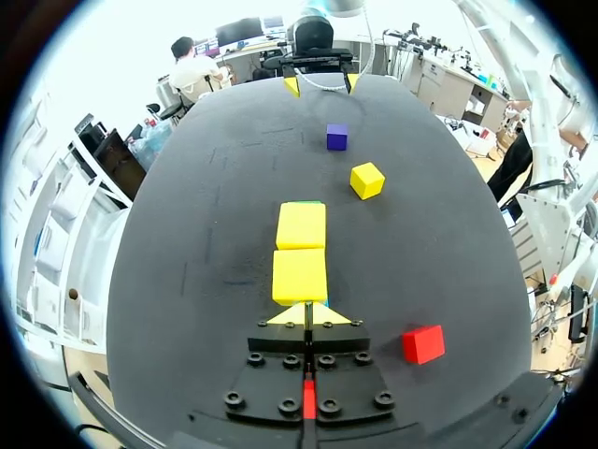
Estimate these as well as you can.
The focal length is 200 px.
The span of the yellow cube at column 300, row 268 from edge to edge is 3.0 centimeters.
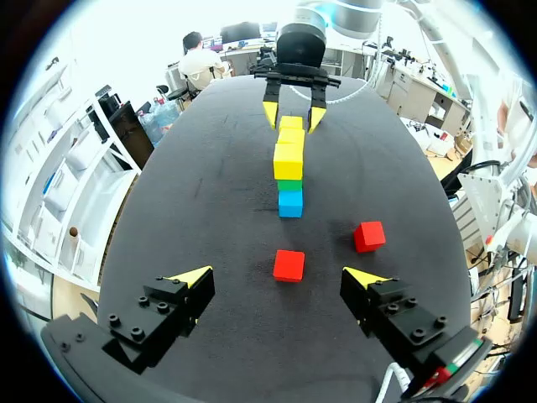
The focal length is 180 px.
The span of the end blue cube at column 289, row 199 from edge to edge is 2.9 centimeters.
